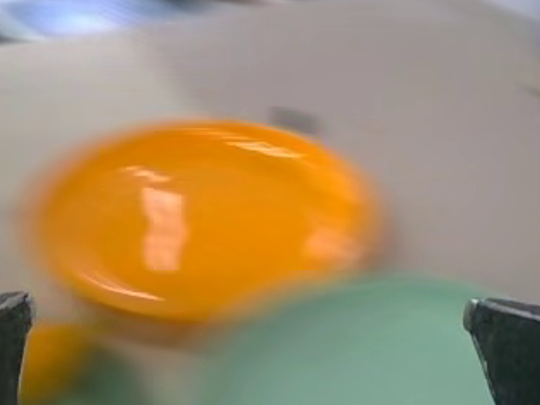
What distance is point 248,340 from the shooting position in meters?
0.302

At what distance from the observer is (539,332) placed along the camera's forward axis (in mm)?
86

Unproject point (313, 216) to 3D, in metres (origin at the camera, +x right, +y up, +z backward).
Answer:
(0.026, -0.009, -0.407)

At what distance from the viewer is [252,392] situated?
0.287 meters

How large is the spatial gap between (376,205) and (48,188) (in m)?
0.204

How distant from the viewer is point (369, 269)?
383 millimetres

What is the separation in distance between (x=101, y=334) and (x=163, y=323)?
3.0 centimetres

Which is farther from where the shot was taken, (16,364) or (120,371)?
(120,371)

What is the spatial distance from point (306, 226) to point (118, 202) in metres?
0.115

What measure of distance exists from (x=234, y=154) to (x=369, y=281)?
0.520 ft

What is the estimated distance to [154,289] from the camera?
1.130 feet

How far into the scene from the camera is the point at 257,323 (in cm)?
30.7

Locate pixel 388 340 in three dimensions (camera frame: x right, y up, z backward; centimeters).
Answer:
(5.6, -6.5, -32.2)

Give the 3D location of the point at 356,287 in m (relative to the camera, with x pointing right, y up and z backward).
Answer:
(0.042, -0.042, -0.333)

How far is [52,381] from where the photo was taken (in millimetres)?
278

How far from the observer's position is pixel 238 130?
0.461 metres

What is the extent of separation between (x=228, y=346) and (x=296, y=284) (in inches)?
2.71

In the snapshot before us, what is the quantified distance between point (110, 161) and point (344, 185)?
151 mm

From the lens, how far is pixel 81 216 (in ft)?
1.282

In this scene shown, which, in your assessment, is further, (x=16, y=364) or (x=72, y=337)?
(x=72, y=337)
